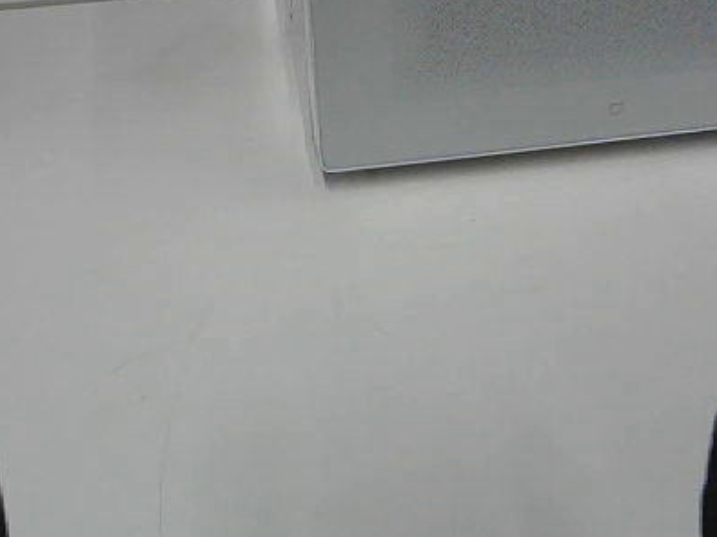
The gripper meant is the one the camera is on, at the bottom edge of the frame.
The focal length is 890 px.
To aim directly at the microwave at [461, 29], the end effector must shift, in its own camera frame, up.
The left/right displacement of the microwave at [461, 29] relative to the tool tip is sixty-one millimetres to the right.
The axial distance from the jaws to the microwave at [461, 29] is three hundred eighty-nine millimetres.
